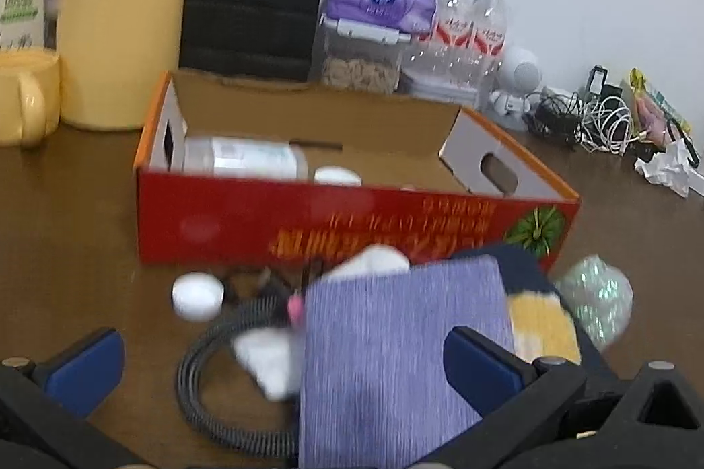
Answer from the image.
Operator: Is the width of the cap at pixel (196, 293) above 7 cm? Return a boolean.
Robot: False
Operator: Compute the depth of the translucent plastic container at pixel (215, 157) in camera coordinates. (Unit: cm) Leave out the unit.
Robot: 32.2
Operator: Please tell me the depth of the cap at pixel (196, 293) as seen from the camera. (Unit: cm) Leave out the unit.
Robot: 28.7
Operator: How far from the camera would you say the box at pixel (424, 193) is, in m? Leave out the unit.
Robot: 0.315
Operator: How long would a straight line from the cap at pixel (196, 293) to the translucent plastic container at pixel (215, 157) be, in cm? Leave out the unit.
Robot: 9.0
